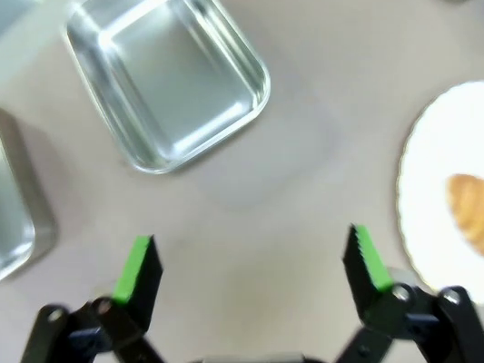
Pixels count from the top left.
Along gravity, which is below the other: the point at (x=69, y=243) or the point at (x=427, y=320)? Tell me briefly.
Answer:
The point at (x=69, y=243) is lower.
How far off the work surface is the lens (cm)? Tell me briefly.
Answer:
The camera is at 29 cm.
